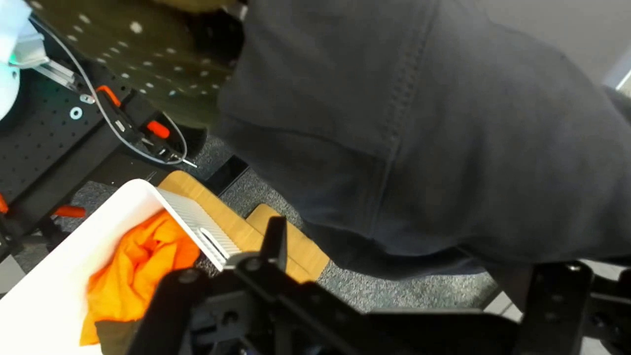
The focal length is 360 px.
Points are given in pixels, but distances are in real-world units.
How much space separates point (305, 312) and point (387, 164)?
0.152 ft

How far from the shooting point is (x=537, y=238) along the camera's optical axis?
4.04 inches

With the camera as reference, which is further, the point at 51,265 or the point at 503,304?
the point at 503,304

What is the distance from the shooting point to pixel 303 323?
85 millimetres

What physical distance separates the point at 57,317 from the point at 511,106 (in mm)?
694

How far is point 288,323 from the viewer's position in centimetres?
9.1

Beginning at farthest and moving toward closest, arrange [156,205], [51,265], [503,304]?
[503,304]
[156,205]
[51,265]

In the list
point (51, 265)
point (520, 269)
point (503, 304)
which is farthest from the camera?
point (503, 304)

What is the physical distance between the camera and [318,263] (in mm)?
1180

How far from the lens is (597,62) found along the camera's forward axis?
508mm

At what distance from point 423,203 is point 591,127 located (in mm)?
48

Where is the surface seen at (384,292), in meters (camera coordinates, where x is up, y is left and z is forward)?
(-0.370, -0.221, 1.182)

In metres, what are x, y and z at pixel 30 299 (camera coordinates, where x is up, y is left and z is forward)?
(-0.156, 0.374, 0.473)

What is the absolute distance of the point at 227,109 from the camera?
0.111m

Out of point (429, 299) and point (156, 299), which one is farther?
point (429, 299)

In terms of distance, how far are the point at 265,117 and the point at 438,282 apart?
1207 mm

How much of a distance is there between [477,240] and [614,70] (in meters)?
0.563

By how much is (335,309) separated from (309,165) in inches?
1.85

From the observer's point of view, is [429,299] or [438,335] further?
[429,299]

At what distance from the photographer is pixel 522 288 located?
0.128 metres

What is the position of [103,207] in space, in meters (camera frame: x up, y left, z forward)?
(-0.034, 0.261, 0.442)

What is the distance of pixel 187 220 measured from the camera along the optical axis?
0.459 meters

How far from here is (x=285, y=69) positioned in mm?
102
